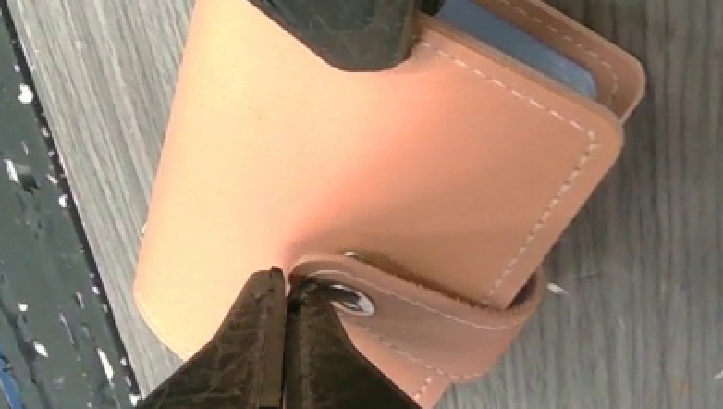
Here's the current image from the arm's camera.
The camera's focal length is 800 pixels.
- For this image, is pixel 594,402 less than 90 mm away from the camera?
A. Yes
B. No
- B.
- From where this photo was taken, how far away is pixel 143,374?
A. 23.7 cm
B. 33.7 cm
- A.
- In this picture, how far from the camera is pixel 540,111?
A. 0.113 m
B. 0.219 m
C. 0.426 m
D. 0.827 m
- A.
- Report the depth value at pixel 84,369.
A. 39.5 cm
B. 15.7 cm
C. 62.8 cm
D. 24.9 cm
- D.
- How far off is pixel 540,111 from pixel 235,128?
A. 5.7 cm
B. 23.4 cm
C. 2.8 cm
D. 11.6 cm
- A.
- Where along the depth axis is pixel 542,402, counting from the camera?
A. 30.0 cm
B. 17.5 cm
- B.
